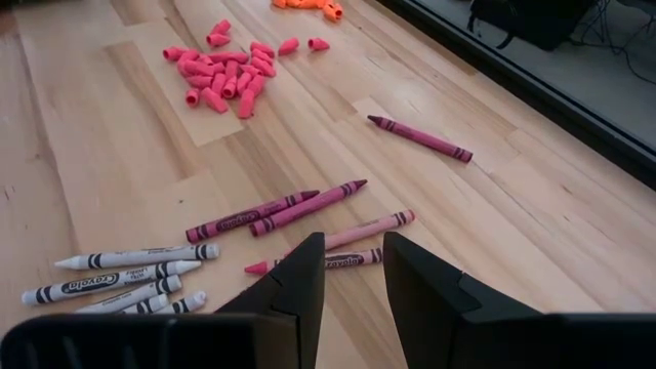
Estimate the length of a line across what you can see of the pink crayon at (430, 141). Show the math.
Real span ≈ 9.1 cm
Endpoints: (368, 116), (470, 158)
Span in pixels = √((470 - 368)² + (158 - 116)²) = 110 px
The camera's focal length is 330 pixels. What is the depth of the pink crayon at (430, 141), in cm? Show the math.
Depth = focal length · real span / span in pixels = 330 · 9.1 / 110 = 27.3 cm
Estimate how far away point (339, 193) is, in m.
0.233
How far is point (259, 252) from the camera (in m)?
0.208
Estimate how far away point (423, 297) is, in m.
0.074
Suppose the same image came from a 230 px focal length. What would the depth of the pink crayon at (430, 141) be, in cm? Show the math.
Depth = focal length · real span / span in pixels = 230 · 9.1 / 110 = 19.0 cm
